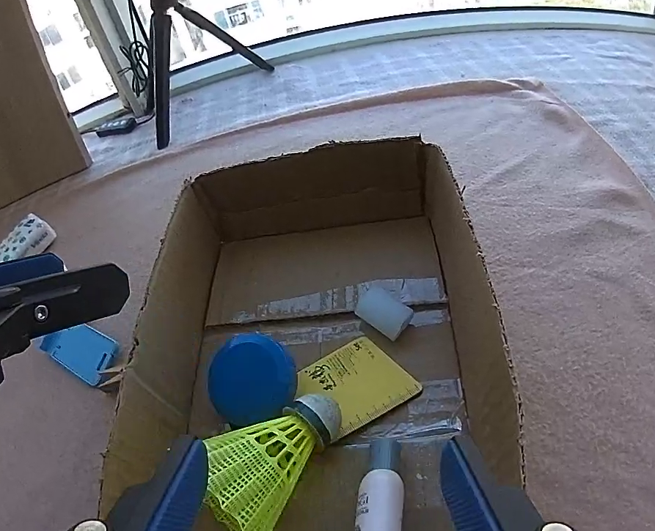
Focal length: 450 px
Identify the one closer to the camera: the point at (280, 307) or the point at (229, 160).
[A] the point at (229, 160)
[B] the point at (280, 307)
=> B
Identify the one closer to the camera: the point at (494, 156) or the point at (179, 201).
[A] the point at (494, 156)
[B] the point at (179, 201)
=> B
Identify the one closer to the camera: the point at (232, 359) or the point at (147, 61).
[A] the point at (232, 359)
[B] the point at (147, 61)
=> A
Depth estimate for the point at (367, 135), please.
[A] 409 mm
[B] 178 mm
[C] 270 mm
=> A
